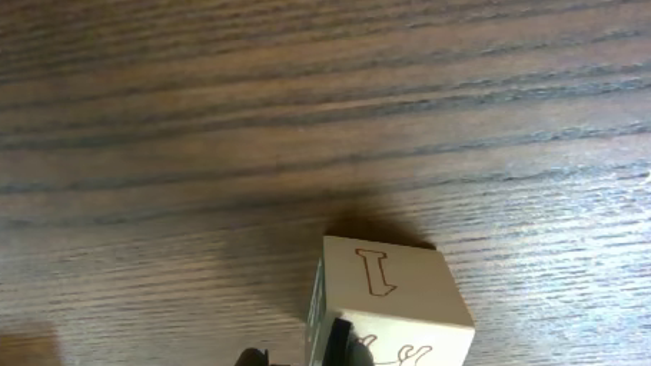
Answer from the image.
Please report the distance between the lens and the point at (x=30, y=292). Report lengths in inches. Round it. 5 in
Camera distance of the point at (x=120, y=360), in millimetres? 133 mm
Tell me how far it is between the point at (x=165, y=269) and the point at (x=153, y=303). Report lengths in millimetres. 13 mm
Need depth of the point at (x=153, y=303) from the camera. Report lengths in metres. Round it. 0.13 m
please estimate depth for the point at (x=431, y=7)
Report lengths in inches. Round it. 4 in
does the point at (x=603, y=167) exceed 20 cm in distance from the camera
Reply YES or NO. NO
